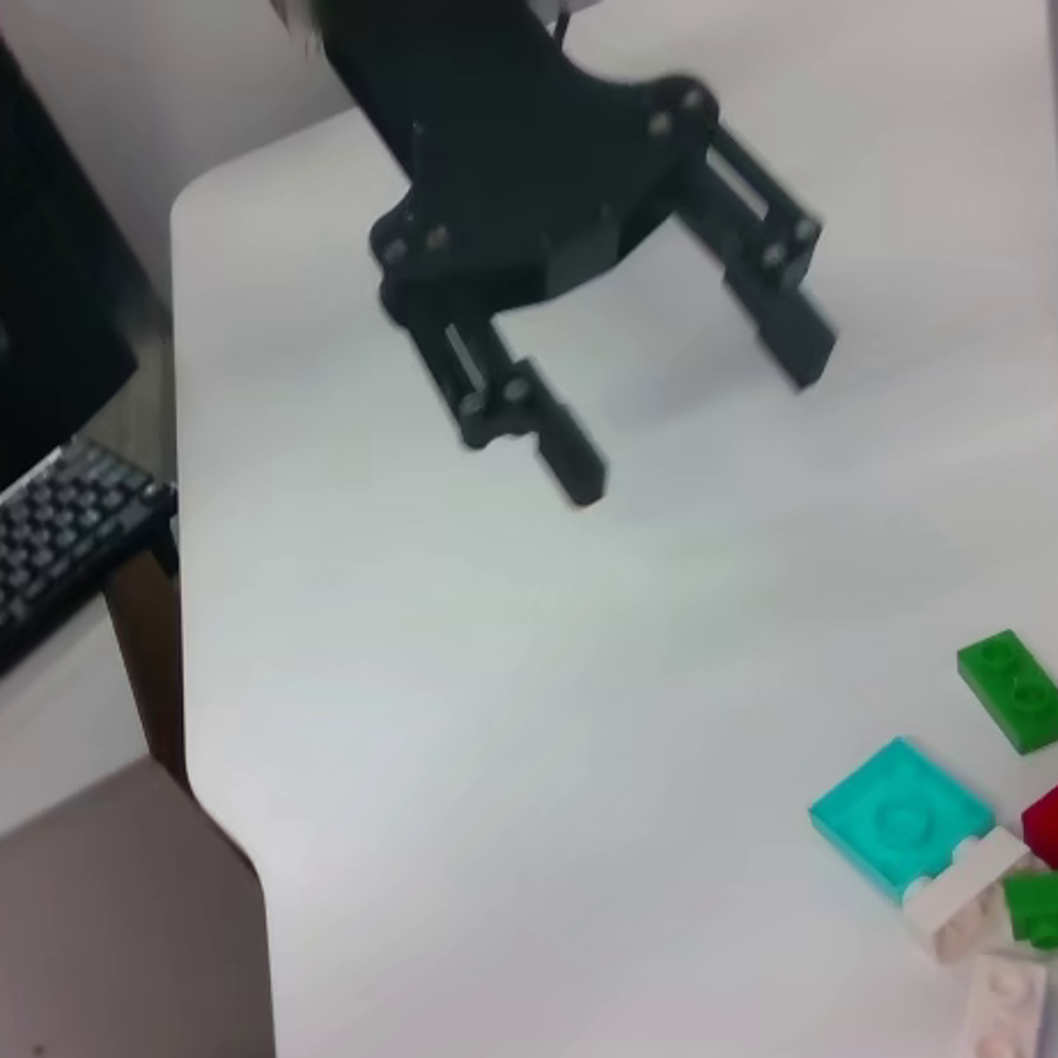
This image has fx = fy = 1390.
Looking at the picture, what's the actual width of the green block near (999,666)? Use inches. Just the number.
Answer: 0.6
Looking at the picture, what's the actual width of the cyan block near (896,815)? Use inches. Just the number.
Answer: 1.3
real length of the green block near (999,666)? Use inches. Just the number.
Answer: 1.2
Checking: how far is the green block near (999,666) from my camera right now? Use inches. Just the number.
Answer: 14.5
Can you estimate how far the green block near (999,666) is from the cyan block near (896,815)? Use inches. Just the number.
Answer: 2.0
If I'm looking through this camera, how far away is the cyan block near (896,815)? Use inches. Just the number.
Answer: 13.9
